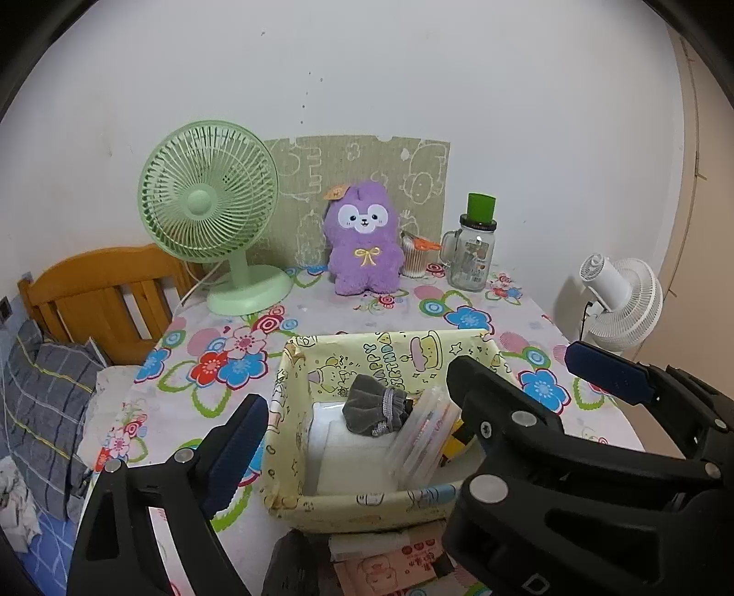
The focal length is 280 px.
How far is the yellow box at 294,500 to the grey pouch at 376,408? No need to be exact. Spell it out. twelve centimetres
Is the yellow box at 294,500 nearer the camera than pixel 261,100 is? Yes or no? yes
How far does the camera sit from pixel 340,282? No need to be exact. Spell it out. fifty centimetres
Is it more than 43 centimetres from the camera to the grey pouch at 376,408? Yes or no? no
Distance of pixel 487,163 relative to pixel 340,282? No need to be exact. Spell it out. forty-two centimetres
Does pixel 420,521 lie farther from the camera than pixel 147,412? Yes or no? no
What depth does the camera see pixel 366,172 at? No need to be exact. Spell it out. fifty-two centimetres
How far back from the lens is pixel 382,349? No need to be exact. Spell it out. twenty-six centimetres
